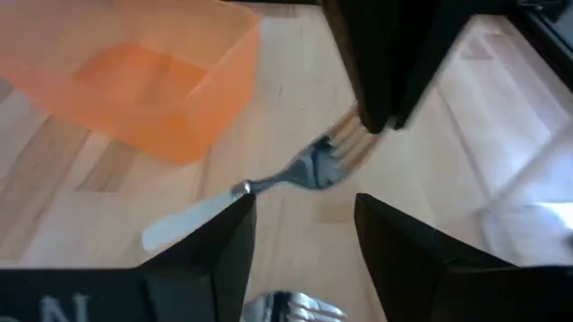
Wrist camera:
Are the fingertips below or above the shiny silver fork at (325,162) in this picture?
below

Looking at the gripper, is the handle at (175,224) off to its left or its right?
left

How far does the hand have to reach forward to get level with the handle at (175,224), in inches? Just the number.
3

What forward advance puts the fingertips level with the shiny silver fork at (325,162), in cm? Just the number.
1

